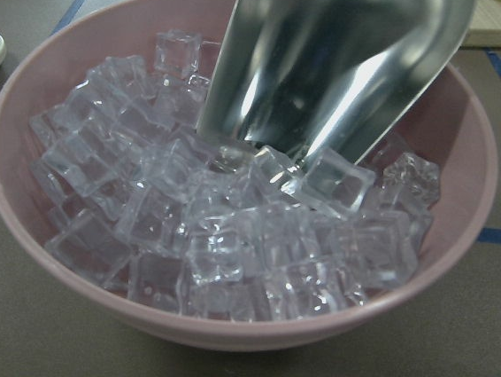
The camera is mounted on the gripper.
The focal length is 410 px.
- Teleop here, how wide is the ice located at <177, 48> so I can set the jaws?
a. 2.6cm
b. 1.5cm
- a.
